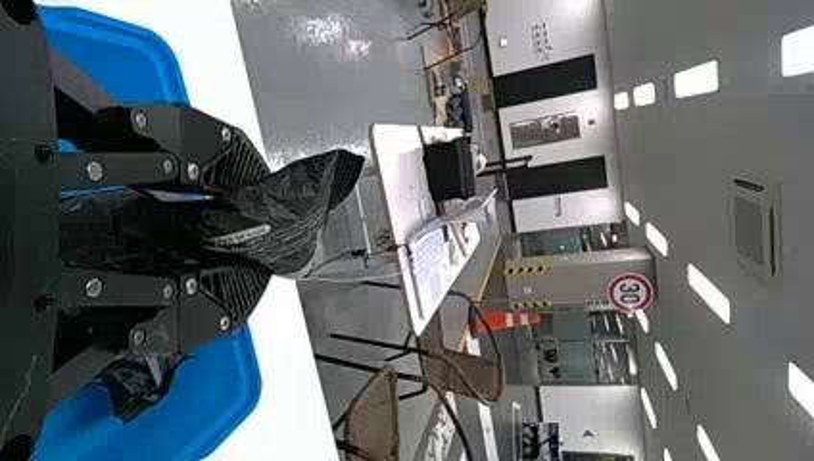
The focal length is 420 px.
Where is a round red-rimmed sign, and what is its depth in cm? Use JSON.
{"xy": [632, 292], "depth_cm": 453.1}
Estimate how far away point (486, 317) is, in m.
4.929
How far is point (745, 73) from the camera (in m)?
3.405
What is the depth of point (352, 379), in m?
2.192
